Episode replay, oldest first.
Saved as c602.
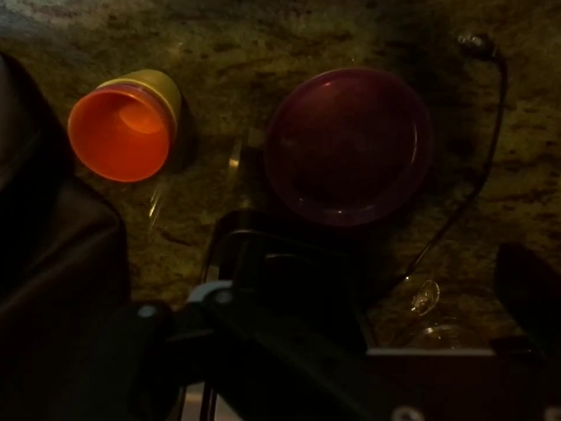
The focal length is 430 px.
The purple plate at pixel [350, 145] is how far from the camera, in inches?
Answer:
19.2 inches
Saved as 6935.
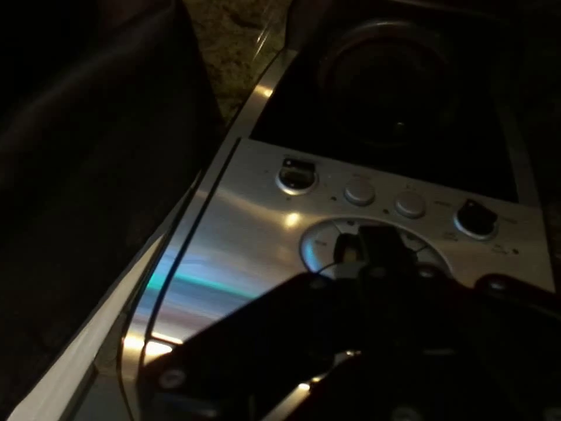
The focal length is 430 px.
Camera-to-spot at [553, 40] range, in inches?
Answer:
14.4 inches
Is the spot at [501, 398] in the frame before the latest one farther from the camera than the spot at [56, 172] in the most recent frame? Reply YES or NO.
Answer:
NO
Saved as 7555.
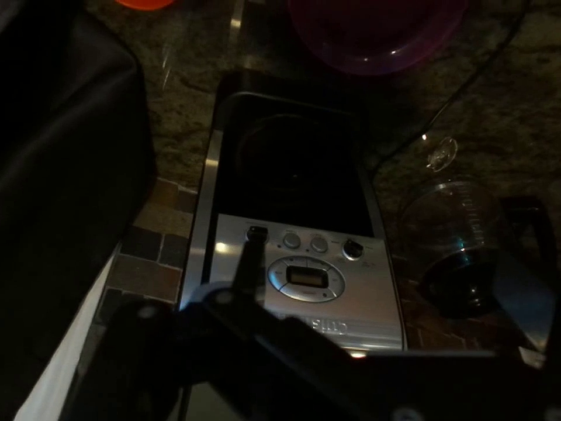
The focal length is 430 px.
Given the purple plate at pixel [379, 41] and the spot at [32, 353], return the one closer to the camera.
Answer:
The spot at [32, 353]
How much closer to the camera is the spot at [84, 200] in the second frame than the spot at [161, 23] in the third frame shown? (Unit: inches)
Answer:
3.6 inches
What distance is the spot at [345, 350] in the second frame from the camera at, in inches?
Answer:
5.0 inches
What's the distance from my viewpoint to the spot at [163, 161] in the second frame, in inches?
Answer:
17.7 inches
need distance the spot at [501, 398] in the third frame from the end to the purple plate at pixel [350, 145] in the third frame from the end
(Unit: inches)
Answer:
16.6 inches
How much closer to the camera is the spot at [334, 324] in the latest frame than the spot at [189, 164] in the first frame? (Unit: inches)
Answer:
7.1 inches
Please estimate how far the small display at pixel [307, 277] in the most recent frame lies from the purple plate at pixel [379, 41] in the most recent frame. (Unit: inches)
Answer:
11.9 inches
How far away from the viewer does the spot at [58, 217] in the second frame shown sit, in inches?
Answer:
14.9 inches
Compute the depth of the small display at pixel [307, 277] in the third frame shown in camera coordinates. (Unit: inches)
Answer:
13.6 inches
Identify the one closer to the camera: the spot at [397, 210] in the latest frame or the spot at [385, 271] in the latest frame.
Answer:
The spot at [385, 271] in the latest frame
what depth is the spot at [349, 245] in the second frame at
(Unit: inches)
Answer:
7.0 inches
